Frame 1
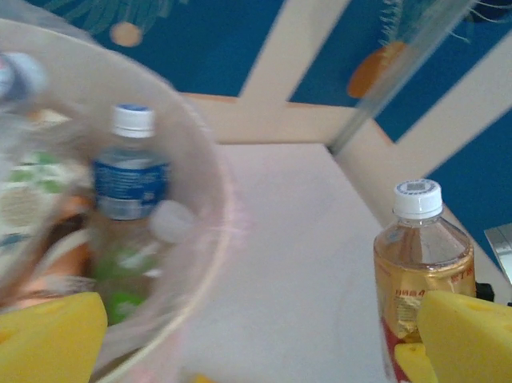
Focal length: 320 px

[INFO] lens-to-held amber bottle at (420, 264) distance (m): 0.211
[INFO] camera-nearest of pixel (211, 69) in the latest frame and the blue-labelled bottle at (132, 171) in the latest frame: blue-labelled bottle at (132, 171) in the latest frame
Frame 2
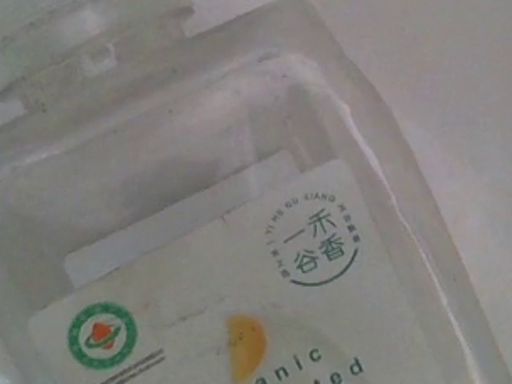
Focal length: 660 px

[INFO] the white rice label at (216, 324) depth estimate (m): 0.115
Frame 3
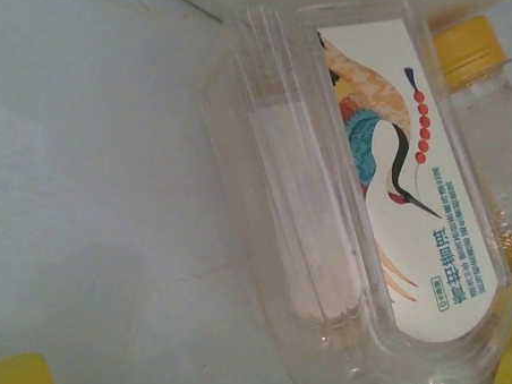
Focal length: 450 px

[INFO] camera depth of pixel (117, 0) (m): 0.147
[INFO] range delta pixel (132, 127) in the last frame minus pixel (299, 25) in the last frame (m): 0.037
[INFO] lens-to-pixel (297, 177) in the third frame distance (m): 0.104
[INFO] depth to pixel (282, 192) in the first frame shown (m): 0.699
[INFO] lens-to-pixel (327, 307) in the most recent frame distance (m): 0.105
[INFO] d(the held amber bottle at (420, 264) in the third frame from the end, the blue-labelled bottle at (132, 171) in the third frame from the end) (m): 0.224
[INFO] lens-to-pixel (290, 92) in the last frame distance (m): 0.102
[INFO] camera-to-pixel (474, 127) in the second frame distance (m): 0.172
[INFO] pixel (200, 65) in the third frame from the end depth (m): 0.524
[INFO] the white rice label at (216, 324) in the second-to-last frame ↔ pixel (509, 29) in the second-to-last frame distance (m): 0.112
